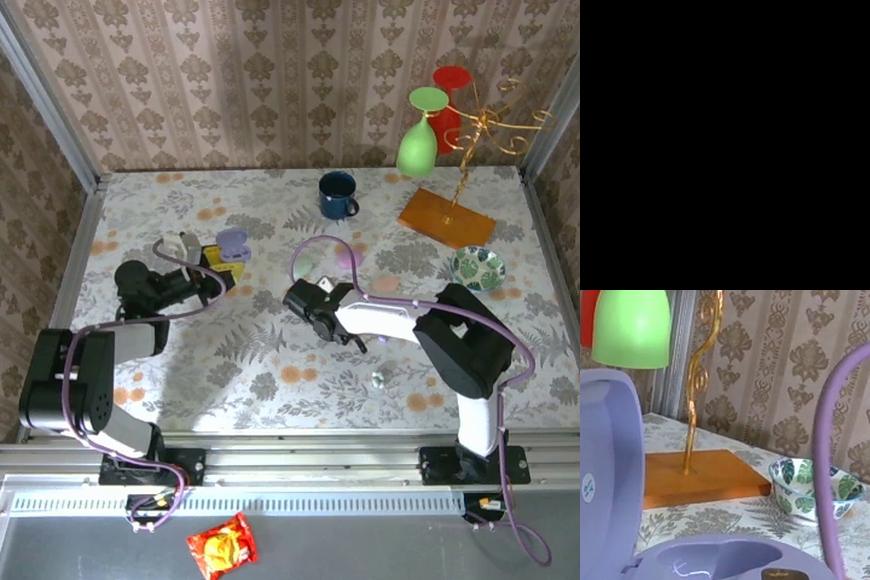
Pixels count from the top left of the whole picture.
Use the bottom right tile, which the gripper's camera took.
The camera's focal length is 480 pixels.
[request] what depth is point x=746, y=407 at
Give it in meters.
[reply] About 0.900 m
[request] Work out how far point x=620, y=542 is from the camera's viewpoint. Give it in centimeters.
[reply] About 9.7 cm
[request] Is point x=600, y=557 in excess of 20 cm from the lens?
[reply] No
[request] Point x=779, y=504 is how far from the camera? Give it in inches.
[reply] About 24.0 in
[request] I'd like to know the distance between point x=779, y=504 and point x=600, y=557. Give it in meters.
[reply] About 0.530 m
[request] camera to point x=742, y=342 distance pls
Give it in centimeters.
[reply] About 87.5 cm
